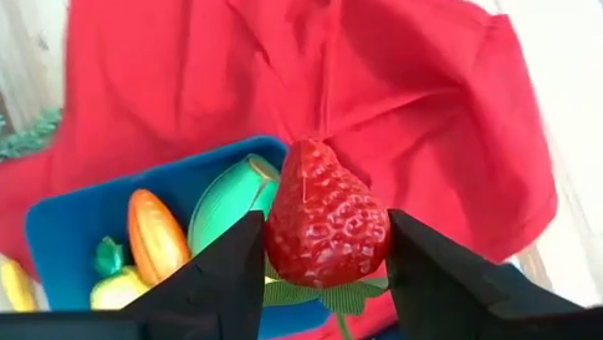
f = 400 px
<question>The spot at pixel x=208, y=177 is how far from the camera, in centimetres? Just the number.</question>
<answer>31.4</answer>
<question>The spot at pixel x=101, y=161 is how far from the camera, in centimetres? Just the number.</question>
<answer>31.9</answer>
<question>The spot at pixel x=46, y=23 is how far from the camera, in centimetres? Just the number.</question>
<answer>32.6</answer>
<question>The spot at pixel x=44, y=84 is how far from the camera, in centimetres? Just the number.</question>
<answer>32.9</answer>
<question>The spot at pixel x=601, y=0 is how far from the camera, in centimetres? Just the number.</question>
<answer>28.5</answer>
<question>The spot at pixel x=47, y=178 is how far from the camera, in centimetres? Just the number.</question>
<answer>32.1</answer>
